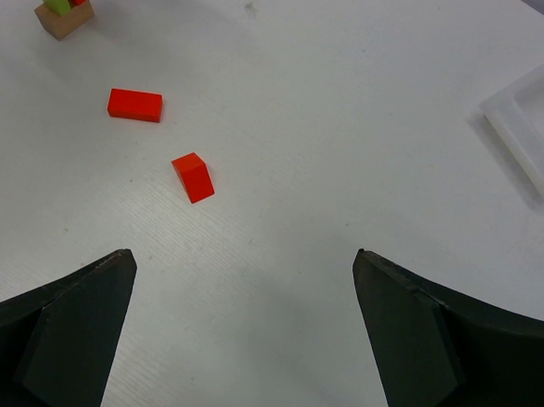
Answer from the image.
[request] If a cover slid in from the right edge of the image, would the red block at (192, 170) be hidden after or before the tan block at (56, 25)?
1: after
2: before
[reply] 2
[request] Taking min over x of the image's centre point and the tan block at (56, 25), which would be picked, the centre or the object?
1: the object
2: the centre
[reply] 1
